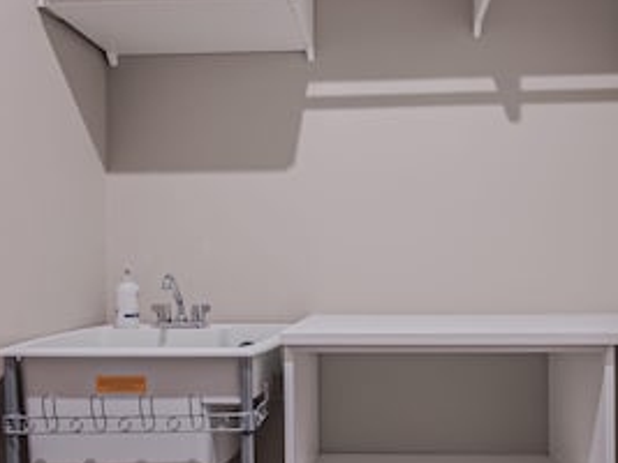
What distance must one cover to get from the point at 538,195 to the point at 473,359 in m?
0.55

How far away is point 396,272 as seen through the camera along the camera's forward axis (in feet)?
6.13

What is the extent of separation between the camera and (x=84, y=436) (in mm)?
1299

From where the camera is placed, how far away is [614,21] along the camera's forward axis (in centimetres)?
182

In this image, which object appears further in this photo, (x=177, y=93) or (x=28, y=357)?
(x=177, y=93)

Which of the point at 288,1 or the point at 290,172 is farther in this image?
the point at 290,172

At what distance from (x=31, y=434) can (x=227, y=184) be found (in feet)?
3.03

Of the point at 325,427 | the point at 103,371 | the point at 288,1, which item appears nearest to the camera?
the point at 103,371

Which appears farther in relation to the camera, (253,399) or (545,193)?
(545,193)

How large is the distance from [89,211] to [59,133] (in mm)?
264

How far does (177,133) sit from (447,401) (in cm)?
119

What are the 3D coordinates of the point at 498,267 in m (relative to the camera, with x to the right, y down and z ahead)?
(0.59, 0.12, 1.83)

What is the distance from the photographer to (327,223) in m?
1.90

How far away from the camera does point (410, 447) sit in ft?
5.99

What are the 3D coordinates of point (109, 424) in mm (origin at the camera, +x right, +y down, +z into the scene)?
(-410, 409, 1289)

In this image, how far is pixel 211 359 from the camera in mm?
1283

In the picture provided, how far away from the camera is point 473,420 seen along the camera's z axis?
1.81m

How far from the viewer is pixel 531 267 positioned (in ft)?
5.96

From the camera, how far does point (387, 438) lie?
72.2 inches

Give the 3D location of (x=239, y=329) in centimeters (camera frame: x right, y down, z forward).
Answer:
(-19, 29, 174)

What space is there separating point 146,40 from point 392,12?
2.44ft

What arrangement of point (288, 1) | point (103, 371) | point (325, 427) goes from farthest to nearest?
point (325, 427), point (288, 1), point (103, 371)

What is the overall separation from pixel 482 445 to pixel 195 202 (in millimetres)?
1174
